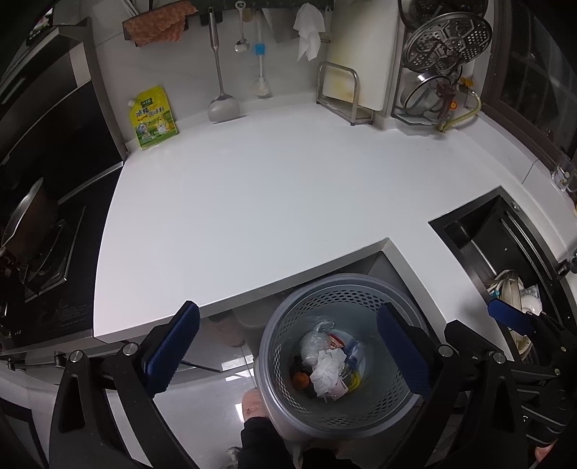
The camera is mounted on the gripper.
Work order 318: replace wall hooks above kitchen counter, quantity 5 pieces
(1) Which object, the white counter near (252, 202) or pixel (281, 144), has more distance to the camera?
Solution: pixel (281, 144)
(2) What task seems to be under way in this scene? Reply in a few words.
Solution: Tidying up a kitchen
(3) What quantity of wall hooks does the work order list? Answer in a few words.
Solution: 5 pieces
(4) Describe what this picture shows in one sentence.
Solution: A wrist-level view of a kitchen shows a mostly clear white counter between a stove and a dark sink, with utensils hanging on the wall and a grey bin holding some rubbish below.
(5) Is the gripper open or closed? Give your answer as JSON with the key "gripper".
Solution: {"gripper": "open"}
